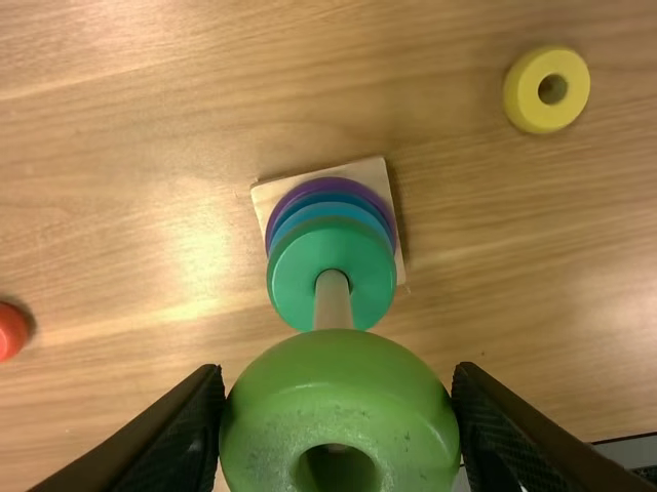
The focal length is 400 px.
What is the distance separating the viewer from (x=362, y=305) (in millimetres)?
179

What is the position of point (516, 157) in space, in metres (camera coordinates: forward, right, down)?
(0.261, 0.121, -0.057)

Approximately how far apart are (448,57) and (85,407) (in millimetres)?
364

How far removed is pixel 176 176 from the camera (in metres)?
0.260

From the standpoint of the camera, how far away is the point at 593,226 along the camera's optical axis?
27.6 centimetres

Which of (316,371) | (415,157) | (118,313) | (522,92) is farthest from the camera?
(118,313)

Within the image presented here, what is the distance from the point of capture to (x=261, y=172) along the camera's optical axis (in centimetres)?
26.1

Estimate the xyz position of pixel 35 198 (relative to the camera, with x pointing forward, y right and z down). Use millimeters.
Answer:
(262, -196, -30)

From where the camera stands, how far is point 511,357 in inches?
12.01

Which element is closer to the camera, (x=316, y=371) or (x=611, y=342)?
(x=316, y=371)

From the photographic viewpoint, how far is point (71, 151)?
25.4 centimetres

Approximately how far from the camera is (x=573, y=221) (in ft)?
0.901

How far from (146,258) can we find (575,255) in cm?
30.0

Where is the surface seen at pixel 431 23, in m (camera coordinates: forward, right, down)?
(0.236, 0.059, -0.132)

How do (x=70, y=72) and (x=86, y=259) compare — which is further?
(x=86, y=259)

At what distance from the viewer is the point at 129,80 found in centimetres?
24.2

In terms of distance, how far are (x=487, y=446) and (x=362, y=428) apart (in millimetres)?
23

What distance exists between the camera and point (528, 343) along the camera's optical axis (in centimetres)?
30.2

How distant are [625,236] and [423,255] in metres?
0.143

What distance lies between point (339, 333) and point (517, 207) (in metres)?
0.225

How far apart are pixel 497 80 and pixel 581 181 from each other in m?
0.090

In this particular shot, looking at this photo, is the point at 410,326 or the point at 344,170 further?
the point at 410,326

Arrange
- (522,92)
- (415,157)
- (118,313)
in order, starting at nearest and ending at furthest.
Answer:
(522,92) → (415,157) → (118,313)
